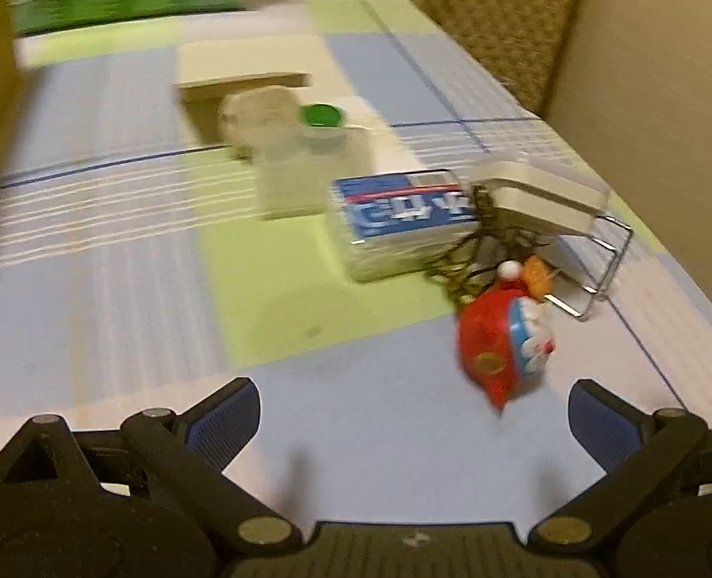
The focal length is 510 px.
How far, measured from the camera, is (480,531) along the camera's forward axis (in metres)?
0.061

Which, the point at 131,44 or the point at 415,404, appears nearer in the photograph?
the point at 415,404

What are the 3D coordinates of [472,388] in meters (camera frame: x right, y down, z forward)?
(0.056, 0.049, 0.242)

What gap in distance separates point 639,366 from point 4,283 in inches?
14.30

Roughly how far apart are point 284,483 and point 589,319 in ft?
0.640

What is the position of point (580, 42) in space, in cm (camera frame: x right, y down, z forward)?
(43.4, -48.5, 85.3)

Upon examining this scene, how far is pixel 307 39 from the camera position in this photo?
0.459 m

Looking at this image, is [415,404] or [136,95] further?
[136,95]

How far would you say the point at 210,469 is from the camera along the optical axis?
0.258 feet

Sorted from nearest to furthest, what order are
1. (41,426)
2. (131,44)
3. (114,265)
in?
(41,426) < (114,265) < (131,44)

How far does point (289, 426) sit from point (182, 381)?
0.054m

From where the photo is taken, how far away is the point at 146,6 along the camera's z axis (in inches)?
17.36

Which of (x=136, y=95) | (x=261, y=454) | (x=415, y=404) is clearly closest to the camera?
(x=261, y=454)

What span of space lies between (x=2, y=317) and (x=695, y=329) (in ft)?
1.360

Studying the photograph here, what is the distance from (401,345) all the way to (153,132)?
0.234 meters

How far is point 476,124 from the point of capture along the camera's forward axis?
40.0cm

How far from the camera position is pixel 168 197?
0.298 metres

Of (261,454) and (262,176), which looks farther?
(262,176)

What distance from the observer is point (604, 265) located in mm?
312

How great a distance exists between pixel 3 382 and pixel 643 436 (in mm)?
257

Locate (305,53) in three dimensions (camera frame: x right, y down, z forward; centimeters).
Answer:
(-5.1, -21.8, 44.0)

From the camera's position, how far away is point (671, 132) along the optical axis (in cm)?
73.1

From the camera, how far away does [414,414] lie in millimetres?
229
